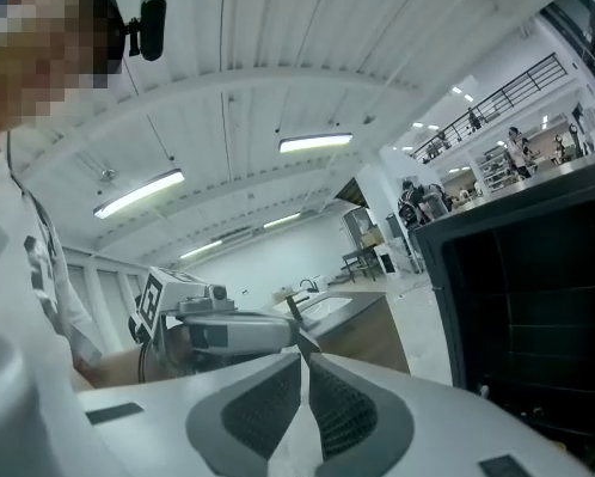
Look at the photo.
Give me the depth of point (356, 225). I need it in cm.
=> 501.5 cm.
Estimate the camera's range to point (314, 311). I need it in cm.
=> 118.0 cm.
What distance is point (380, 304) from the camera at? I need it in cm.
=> 89.6 cm.
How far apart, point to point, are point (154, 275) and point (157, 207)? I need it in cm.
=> 350.7 cm.
